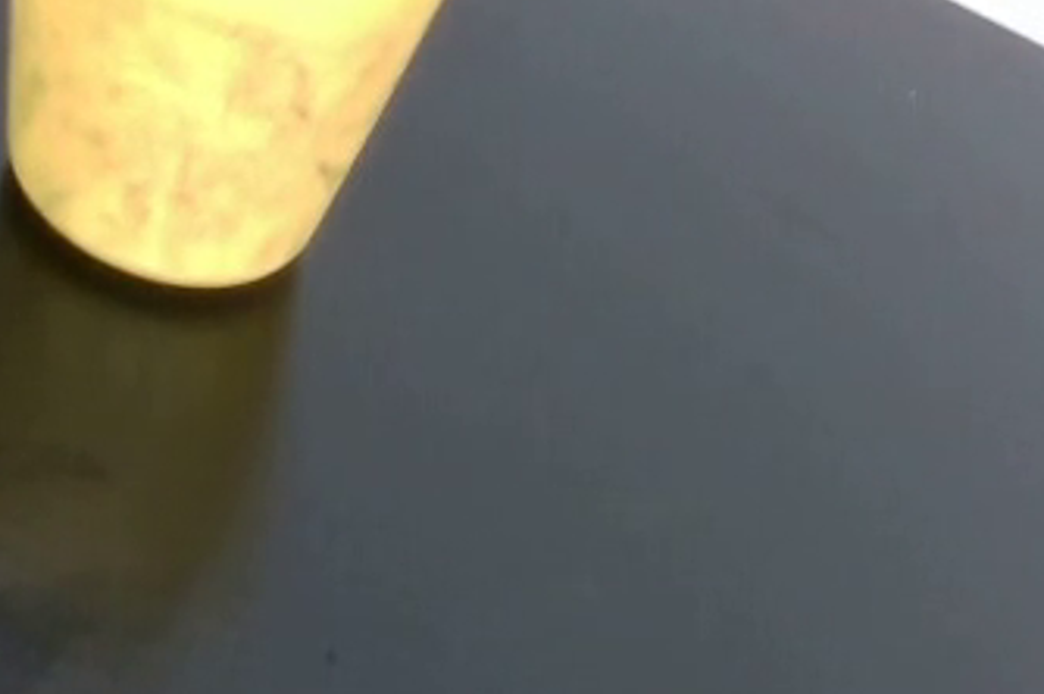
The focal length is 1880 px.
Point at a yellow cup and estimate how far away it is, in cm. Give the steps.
Position in the image: (232, 57)
Edge pixels: (10, 64), (407, 64)
Apparent span = 407 − 10 = 397 px
Real span ≈ 7.2 cm
Depth = focal length × real span / apparent span = 1880 × 7.2 / 397 = 34.1 cm
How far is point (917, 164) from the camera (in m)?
0.501
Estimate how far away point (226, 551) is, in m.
0.324
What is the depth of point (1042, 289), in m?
0.487
